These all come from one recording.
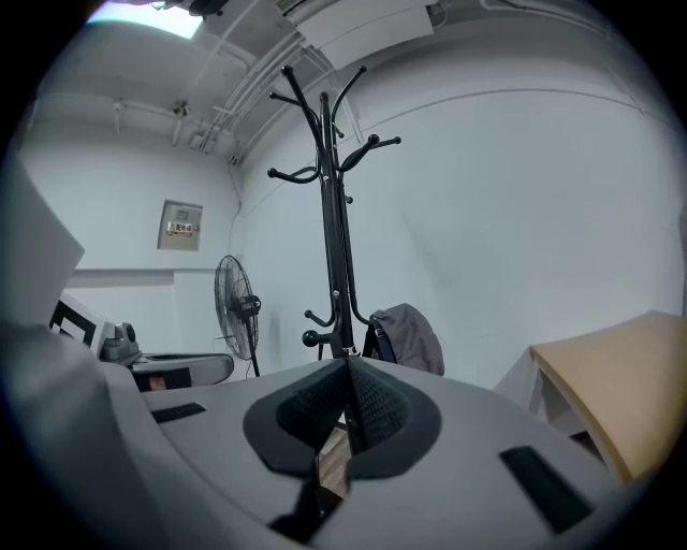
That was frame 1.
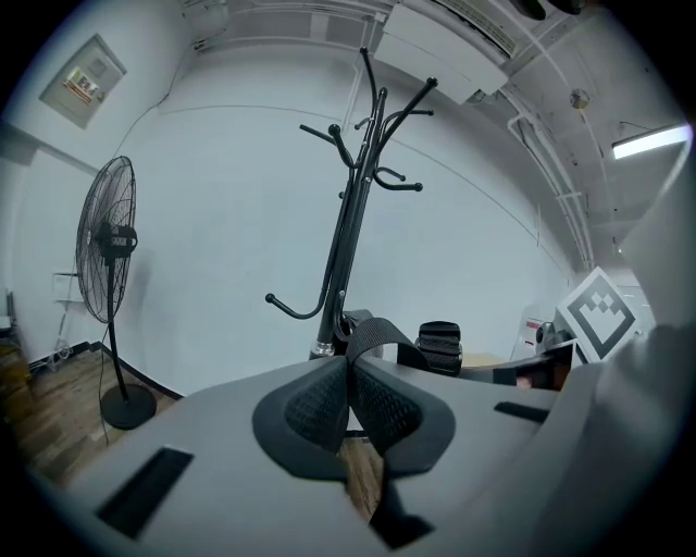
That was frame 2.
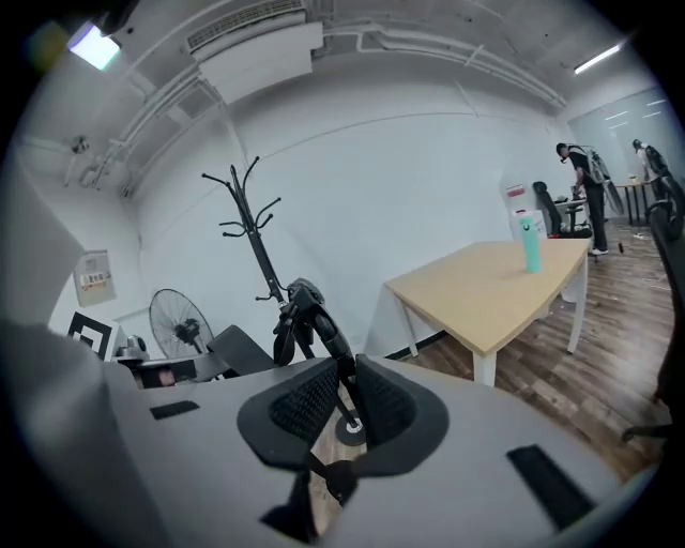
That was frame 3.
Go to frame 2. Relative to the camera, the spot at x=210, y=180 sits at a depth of 0.739 meters.
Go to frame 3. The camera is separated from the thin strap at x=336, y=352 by 0.101 meters.
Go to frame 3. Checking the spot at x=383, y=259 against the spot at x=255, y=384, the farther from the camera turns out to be the spot at x=383, y=259.
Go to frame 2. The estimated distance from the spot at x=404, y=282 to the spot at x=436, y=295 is 0.287 meters.
